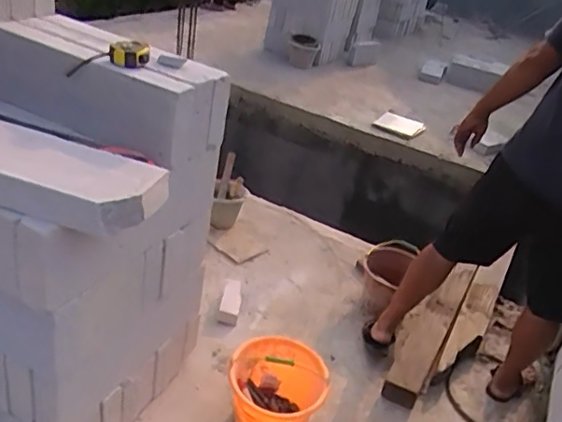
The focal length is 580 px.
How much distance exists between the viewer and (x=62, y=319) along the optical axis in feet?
3.90

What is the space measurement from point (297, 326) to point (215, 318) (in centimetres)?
30.4

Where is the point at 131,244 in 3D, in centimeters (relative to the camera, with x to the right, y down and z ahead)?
(-34.2, 7.6, 132.7)

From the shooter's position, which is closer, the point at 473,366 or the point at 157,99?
the point at 157,99

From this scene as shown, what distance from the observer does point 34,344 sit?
3.921 feet

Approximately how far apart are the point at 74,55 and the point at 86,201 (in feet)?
1.85

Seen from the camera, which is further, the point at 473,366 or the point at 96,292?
the point at 473,366

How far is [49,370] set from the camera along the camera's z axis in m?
1.24

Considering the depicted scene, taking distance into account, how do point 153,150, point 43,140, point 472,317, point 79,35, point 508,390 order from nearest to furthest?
1. point 43,140
2. point 153,150
3. point 79,35
4. point 508,390
5. point 472,317

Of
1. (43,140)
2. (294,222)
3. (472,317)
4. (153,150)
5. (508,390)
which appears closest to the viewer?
(43,140)

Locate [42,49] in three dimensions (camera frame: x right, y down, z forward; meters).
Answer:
(-0.613, -0.417, 1.493)

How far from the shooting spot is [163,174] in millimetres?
1183

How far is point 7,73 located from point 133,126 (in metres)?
0.38

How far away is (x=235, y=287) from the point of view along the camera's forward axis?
221.6cm

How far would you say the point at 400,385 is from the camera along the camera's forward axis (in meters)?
1.88

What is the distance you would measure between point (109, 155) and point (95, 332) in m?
0.41

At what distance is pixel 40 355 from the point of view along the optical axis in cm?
121.4

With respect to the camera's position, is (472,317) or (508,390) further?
(472,317)

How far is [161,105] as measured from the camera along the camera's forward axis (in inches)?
53.60

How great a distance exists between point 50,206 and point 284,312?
1248 mm

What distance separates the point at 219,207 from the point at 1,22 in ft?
4.23

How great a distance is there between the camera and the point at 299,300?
2215 mm

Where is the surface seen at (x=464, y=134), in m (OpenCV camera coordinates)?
(0.615, -0.255, 1.948)
